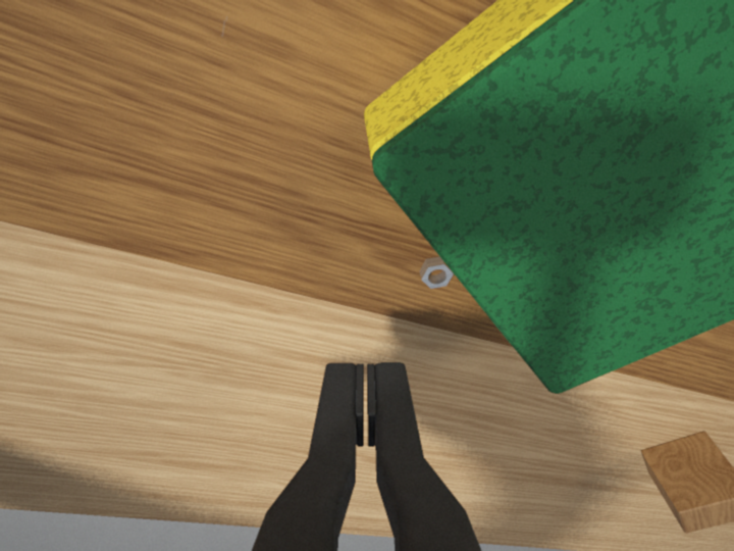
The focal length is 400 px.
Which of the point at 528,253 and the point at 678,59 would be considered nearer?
the point at 678,59

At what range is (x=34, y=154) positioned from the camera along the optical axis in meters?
0.112

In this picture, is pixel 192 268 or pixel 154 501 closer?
pixel 192 268

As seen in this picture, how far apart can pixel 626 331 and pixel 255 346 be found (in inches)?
5.14

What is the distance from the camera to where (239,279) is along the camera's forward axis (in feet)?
0.466

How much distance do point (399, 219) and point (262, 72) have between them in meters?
0.057

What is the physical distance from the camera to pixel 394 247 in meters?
0.138

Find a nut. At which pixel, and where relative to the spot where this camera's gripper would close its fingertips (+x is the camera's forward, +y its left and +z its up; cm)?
(437,278), offset (3.8, -2.6, 2.6)

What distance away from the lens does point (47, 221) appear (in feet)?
0.408

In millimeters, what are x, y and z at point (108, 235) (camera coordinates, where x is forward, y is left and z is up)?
(128, 82, 13)

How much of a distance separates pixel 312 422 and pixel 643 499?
250mm

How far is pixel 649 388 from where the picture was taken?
201mm

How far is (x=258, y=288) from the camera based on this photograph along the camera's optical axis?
0.485 feet

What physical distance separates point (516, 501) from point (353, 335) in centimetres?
19.9

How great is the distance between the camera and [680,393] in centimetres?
20.5

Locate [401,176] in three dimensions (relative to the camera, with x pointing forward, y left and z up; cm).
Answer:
(8.1, -0.7, 2.0)

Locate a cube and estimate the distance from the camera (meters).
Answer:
(693, 481), 0.217 meters

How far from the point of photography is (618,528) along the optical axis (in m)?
0.315

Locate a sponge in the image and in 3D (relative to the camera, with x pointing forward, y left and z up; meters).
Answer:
[575,173], at (0.083, -0.043, 0.021)

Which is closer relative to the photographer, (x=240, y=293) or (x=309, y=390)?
(x=240, y=293)
